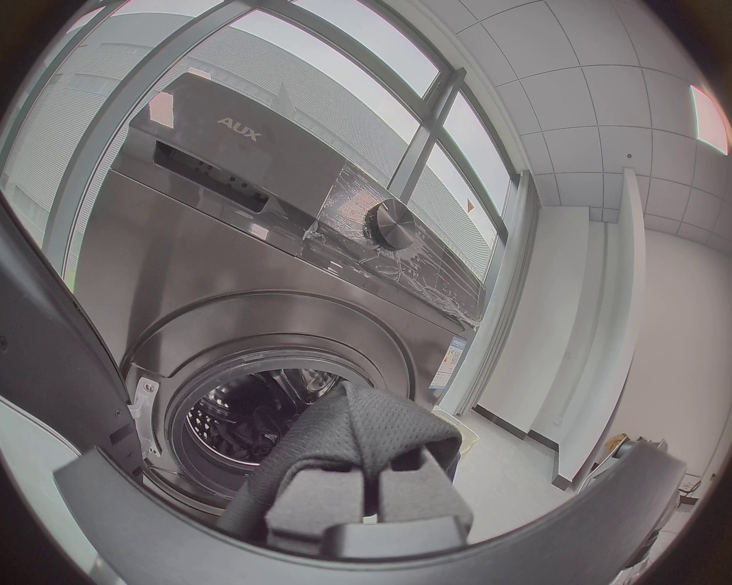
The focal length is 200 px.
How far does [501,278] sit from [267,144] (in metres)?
2.123

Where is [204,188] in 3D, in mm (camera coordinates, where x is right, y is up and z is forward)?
(-136, 87, 126)

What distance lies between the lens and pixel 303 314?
203mm

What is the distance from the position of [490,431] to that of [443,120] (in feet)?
8.838

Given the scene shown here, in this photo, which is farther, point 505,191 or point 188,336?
point 505,191

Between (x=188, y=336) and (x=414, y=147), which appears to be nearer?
(x=188, y=336)

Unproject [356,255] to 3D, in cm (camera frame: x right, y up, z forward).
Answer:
(-1.0, 3.7, 20.5)

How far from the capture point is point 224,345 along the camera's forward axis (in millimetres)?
168

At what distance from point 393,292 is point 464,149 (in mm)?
1826

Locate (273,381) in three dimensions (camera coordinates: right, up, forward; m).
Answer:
(-0.250, -0.245, 0.482)

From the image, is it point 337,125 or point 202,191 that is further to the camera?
point 337,125

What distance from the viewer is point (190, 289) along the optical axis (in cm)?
13.9

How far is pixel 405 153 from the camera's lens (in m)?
1.107

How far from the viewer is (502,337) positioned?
1.838m

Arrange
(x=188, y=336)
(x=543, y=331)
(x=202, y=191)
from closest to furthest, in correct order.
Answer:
(x=202, y=191)
(x=188, y=336)
(x=543, y=331)

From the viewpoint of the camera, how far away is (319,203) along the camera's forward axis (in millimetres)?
172

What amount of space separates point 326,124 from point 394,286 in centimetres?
110.4

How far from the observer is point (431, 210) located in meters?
1.279

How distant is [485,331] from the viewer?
1.657m

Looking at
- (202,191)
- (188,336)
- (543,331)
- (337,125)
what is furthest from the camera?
(543,331)

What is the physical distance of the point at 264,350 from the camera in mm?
188

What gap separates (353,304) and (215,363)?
0.161 metres

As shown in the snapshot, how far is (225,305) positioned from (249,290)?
0.090 ft
